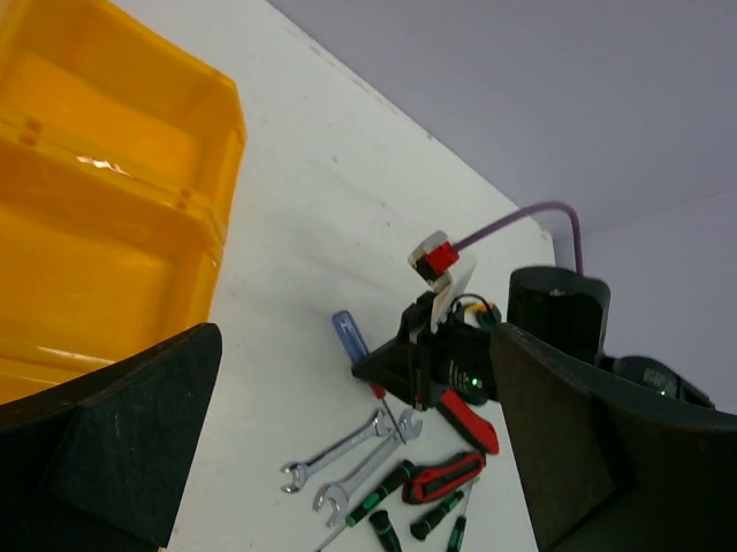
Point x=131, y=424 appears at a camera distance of 96 millimetres.
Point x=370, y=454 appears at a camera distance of 460 millimetres.
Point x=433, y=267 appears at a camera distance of 355 millimetres.
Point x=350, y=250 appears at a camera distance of 518 millimetres.
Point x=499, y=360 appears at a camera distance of 141 millimetres.
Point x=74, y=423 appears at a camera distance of 78 millimetres.
